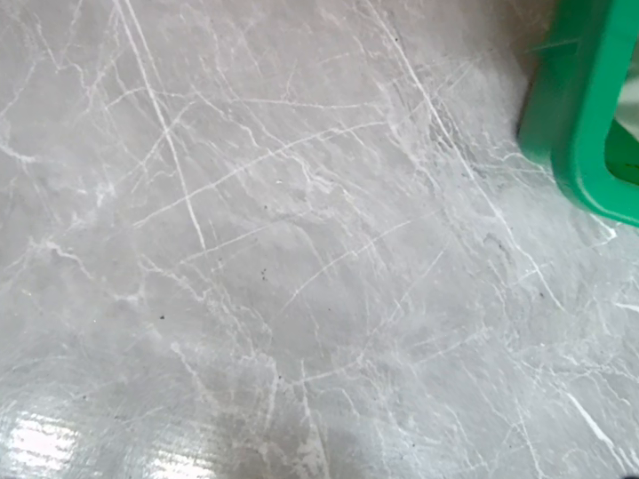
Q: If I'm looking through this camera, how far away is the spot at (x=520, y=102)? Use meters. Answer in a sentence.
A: The spot at (x=520, y=102) sits about 0.23 m away.
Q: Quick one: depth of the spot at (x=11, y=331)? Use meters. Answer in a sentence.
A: That's 0.22 m.
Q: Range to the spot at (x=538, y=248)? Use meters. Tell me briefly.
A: Looks like 0.25 m.
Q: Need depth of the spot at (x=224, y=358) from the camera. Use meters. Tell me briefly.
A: Estimated at 0.23 m.
